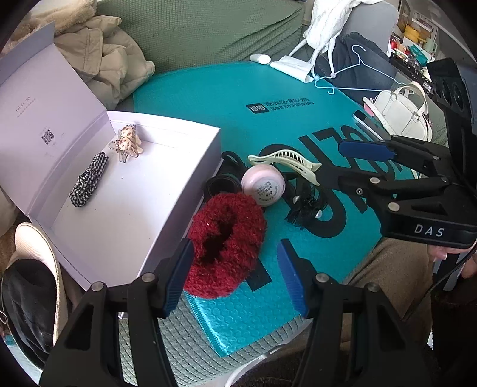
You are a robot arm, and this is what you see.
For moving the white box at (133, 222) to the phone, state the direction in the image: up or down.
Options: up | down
up
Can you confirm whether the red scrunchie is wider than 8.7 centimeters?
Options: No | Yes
No
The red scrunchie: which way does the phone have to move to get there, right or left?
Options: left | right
left
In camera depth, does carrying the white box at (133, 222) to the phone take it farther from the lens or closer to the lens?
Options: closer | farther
farther
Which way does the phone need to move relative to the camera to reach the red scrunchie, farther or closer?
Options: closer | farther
closer
